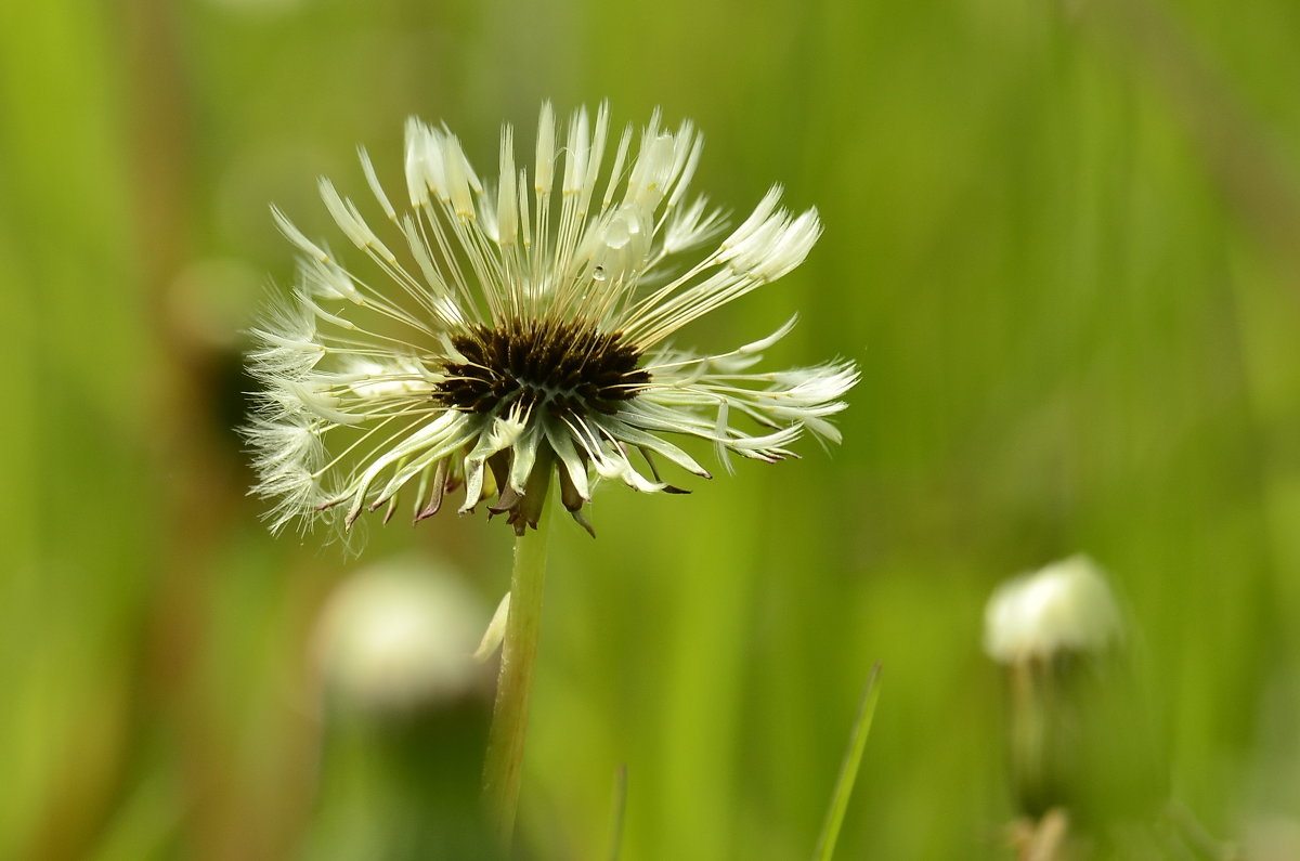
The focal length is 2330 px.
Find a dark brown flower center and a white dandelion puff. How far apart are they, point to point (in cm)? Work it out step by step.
Dark brown flower center: pixel (542, 369), depth ≈ 15.8 cm
White dandelion puff: pixel (525, 334), depth ≈ 16.0 cm
Offset across the image ≈ 0.3 cm
Depth offset = 16.0 − 15.8 = 0.2 cm
Straight-line distance = √(offset across the image² + depth offset²) = √(0.3² + 0.2²) = 0.4 cm
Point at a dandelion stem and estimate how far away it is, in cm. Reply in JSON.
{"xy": [515, 680], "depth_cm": 13.5}
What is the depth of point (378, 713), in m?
0.130
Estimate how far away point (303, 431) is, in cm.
16.6
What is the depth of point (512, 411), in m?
0.153
